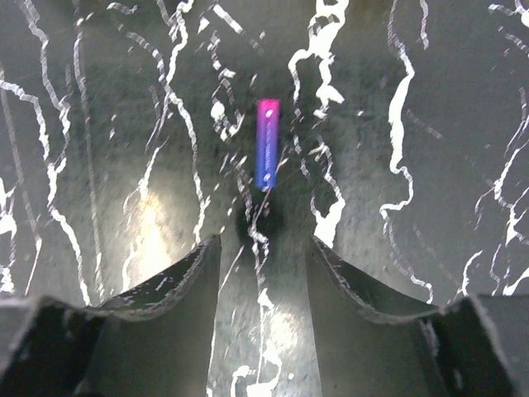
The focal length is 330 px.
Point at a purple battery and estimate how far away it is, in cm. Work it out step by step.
Pixel: (267, 107)
Edges: (266, 188), (268, 98)
Size in the image = sqrt((268 - 266)**2 + (188 - 98)**2) = 90 px
Physical size ~ 4.3 cm
Distance from the camera = focal length * physical size / size in the image = 330 * 4.3 / 90 = 15.8 cm
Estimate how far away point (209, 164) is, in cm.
17.0
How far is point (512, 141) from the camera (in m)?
0.17
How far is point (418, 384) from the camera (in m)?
0.05
